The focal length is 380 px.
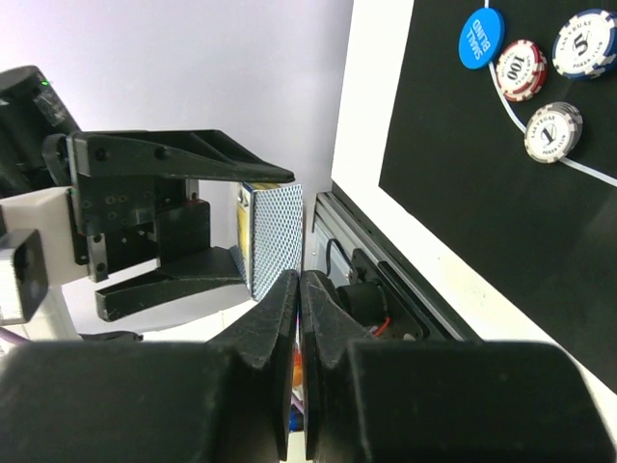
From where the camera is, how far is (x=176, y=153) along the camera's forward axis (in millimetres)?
229

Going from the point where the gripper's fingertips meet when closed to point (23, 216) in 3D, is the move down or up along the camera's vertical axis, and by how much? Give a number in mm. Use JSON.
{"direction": "up", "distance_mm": 26}

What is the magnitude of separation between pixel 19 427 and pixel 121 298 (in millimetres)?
233

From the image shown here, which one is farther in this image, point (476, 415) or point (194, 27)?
point (194, 27)

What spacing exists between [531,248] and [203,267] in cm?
26.4

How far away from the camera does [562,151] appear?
26.6 cm

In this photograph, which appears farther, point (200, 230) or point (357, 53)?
point (357, 53)

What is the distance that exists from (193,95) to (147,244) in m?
0.408

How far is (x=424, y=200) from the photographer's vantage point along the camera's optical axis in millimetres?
446

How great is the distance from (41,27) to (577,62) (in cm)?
61.4

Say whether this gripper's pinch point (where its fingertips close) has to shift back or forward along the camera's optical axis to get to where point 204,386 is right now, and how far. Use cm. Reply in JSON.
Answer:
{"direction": "back", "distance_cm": 11.6}

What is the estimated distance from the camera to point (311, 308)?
0.334 feet

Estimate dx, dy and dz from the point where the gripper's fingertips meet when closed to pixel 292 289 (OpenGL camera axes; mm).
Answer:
(-1, 0, 30)

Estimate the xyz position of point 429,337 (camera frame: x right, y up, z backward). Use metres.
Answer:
(0.148, -0.128, -0.453)

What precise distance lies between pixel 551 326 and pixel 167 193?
0.318 metres

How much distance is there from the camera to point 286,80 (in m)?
0.644

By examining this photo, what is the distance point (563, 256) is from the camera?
28.7 cm

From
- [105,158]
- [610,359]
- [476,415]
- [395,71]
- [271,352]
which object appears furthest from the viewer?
[395,71]

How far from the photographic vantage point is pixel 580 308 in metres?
0.277

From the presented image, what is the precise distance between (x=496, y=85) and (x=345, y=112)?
313 millimetres

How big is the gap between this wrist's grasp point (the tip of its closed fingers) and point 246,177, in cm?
10.8

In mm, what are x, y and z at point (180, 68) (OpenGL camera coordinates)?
(-194, 250, -583)

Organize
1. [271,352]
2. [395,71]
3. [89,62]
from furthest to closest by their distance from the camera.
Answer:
[89,62]
[395,71]
[271,352]

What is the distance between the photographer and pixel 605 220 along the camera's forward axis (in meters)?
0.255

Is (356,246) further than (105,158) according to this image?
Yes

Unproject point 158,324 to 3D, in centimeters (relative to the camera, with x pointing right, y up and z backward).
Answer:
(-30.3, -19.4, -77.6)

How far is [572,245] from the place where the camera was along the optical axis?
0.280 metres
